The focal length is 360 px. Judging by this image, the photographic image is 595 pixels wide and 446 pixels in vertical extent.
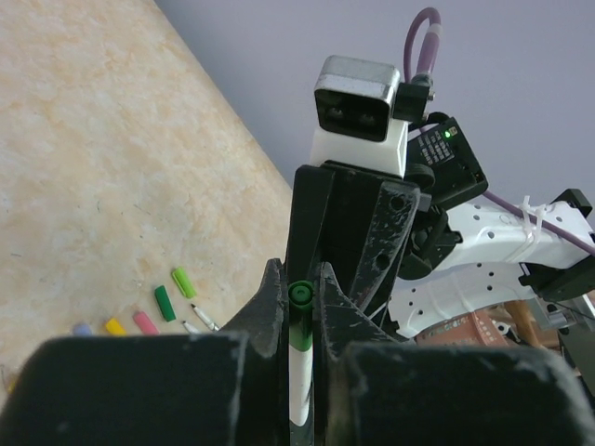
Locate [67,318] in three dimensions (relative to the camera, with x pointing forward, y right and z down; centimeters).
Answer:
(33.7, -22.0, 8.9)

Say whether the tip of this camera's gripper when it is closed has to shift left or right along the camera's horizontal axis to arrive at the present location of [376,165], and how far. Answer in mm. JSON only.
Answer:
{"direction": "right", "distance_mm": 44}

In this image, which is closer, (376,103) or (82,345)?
(82,345)

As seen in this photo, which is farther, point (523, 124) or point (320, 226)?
point (523, 124)

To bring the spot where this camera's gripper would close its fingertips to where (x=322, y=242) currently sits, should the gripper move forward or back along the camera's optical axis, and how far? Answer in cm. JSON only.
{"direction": "forward", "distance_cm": 7.5}

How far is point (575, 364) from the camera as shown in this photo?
39.93 inches

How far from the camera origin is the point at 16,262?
12.71 inches

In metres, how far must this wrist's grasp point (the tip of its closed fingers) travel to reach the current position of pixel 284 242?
0.545

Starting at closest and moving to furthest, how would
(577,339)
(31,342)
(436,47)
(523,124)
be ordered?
1. (436,47)
2. (31,342)
3. (523,124)
4. (577,339)

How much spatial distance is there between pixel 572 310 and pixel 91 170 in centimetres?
111.4

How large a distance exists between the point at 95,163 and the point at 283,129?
1.478 ft

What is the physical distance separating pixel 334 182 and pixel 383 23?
1.935ft

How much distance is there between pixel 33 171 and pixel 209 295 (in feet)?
0.802

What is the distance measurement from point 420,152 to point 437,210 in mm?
57

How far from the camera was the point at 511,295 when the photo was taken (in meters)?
0.480

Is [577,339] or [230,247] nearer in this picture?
[230,247]

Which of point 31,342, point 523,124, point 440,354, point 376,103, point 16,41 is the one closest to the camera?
point 440,354

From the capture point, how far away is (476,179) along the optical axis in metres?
0.269

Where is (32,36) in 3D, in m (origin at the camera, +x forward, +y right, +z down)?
(0.441, -0.331, -0.229)

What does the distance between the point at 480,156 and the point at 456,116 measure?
97 millimetres

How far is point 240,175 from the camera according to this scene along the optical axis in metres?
0.674

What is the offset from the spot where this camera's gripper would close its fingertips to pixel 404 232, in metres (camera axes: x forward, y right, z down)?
(0.049, 0.055, -0.014)

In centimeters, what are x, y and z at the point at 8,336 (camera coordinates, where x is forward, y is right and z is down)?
(29.6, -24.2, 9.3)

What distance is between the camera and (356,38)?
0.693m

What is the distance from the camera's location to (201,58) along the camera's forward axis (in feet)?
2.559

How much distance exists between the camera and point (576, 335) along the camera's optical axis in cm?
96.9

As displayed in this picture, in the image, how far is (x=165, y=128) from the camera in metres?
0.564
